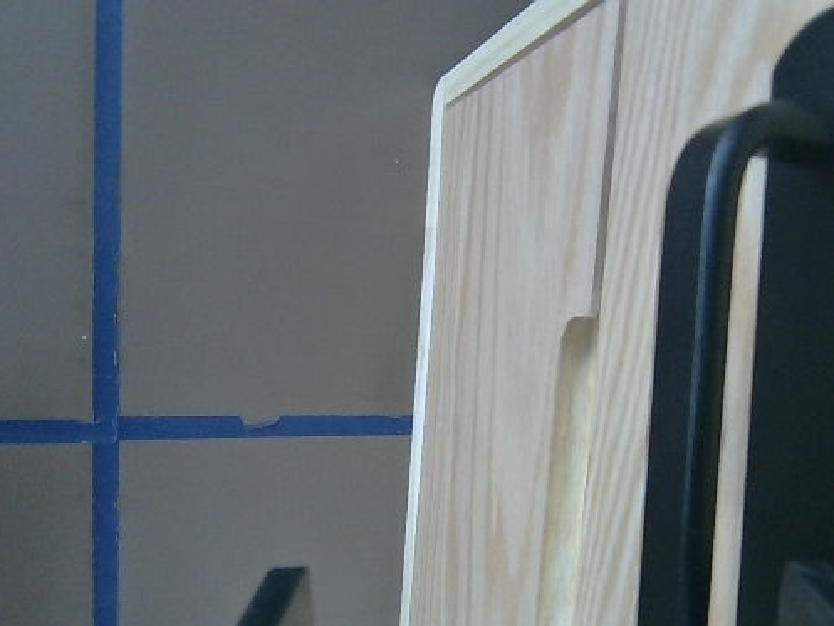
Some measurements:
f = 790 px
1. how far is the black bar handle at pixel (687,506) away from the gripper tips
41 mm.
